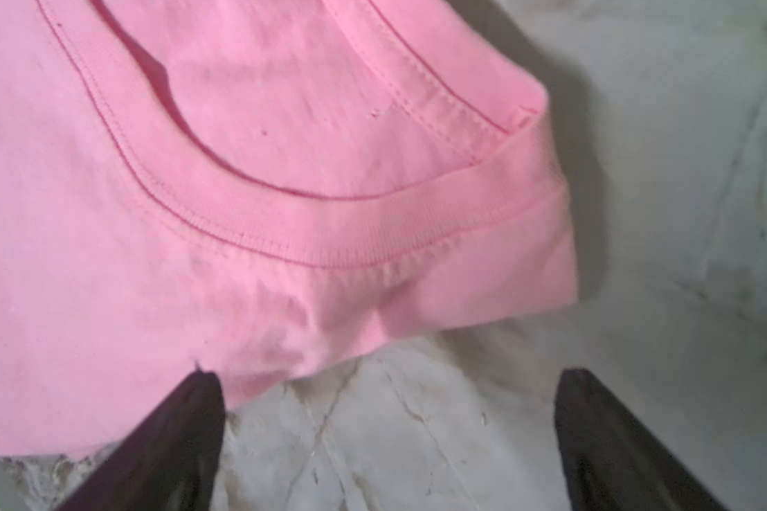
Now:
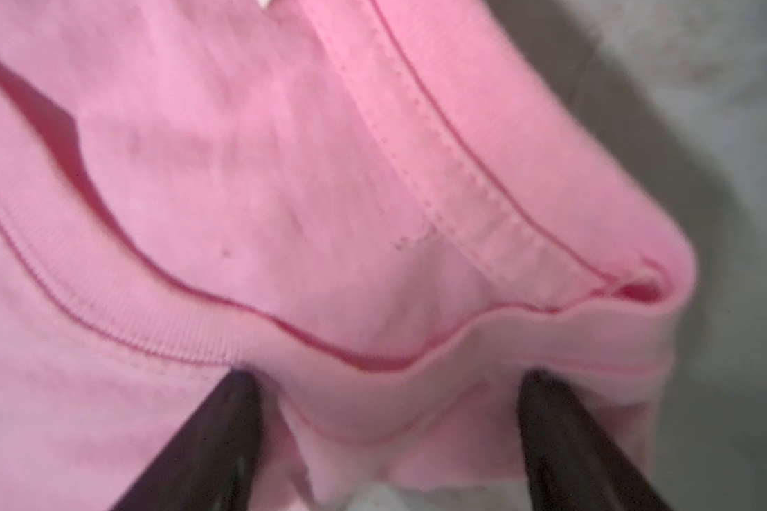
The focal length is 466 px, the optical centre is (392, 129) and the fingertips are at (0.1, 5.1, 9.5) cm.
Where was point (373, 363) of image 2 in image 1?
[359, 198]
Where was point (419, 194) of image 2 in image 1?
[384, 79]
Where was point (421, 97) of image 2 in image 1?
[383, 23]
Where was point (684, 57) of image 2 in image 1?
out of view
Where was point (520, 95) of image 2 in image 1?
[438, 15]
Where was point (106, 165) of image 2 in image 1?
[186, 90]
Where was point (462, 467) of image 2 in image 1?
[440, 306]
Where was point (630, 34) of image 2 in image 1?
out of view
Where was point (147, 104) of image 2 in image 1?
[214, 51]
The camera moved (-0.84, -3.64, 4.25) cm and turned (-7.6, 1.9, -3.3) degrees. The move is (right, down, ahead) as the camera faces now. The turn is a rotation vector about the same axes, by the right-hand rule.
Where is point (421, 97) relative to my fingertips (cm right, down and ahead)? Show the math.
Match in image 1: (383, 23)
Lens distortion: small
Without the rotation = (383, 23) rotated by (7.6, -1.9, 3.3) degrees = (375, -45)
Parallax in y = -45 − 97 = -142 px
Pixels from centre = -45 − 129 = -174 px
Depth = (focal length × move down − pixels from centre × move ahead) ÷ parallax = (466 × (-3.64) − (-174) × 4.25) ÷ (-142) = (-1696.24 − (-739.5)) ÷ (-142) = -956.74 ÷ (-142) = 6.7 cm
Right of the camera = (x − centre x) × depth ÷ focal length = (421 − 392) × 6.7 ÷ 466 = 0.4 cm
Down from the camera = (y − centre y) × depth ÷ focal length = (97 − 129) × 6.7 ÷ 466 = -0.5 cm
Offset = (right, down, depth) − fingertips = (0.4, -0.5, 6.7) − (0.1, 5.1, 9.5) = (0.3, -5.6, -2.8) cm
Between the fingers? no
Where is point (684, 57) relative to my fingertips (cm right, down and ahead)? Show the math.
Match in image 1: out of view, so can't triangulate
Depth ≈ 7.8 cm
Right of the camera = (x − centre x) × depth ÷ focal length = (684 − 392) × 7.8 ÷ 466 = 4.9 cm
Down from the camera = (y − centre y) × depth ÷ focal length = (57 − 129) × 7.8 ÷ 466 = -1.2 cm
Offset = (right, down, depth) − fingertips = (4.9, -1.2, 7.8) − (0.1, 5.1, 9.5) = (4.8, -6.3, -1.7) cm
Between the fingers? no
